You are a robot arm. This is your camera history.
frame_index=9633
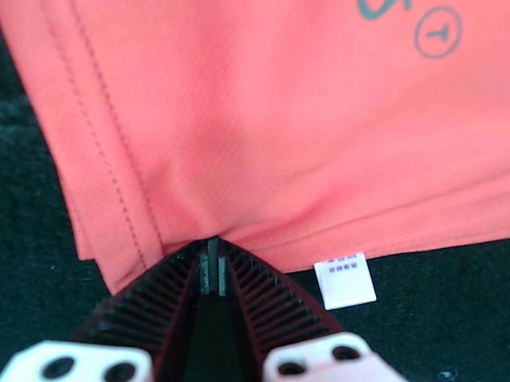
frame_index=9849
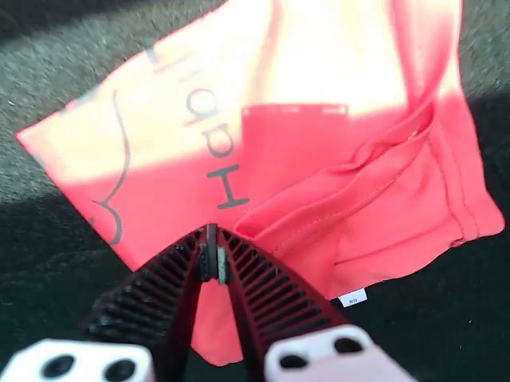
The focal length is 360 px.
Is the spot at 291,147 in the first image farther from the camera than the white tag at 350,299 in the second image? no
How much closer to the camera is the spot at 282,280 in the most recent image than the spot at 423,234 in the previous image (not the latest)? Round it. 3 cm
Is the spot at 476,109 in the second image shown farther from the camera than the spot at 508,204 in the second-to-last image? yes
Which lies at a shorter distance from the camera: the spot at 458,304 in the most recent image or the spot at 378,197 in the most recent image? the spot at 378,197 in the most recent image
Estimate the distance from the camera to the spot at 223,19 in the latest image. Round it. 14 cm
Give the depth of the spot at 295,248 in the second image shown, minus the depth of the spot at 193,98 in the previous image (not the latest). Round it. 6 cm
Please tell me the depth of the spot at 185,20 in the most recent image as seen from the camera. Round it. 14 cm
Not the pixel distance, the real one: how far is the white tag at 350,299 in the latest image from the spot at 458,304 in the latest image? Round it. 6 cm
